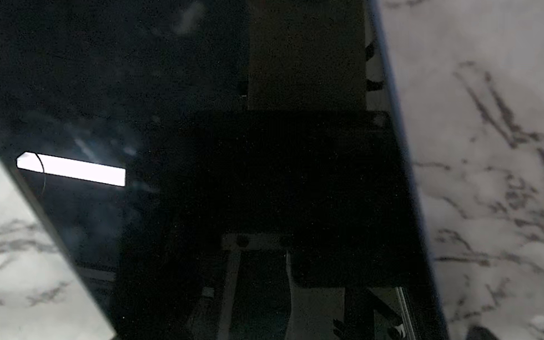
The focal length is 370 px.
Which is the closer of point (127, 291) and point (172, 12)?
point (172, 12)

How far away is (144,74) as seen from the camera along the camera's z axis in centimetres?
7.0

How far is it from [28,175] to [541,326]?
12.2cm

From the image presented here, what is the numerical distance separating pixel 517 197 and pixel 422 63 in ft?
0.118

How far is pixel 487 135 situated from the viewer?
71 millimetres

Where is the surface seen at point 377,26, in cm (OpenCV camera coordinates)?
(1.9, -2.4, 6.4)

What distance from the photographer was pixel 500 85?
67 millimetres

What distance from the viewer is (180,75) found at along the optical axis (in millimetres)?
69

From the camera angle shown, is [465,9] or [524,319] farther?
[524,319]

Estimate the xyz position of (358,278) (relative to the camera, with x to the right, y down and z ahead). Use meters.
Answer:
(0.019, 0.022, 0.082)

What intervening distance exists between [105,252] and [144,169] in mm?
21

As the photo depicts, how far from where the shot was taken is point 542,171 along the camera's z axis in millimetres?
73

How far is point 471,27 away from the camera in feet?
0.207

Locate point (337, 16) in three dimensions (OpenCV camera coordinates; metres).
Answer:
(0.012, -0.026, 0.063)

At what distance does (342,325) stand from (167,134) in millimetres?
55

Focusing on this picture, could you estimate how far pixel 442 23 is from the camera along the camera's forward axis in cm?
6.3

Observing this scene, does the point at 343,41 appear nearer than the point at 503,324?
Yes

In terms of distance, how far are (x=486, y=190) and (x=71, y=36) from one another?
8.6cm

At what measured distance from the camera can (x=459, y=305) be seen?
0.090 meters

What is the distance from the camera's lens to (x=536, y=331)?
9.1 cm
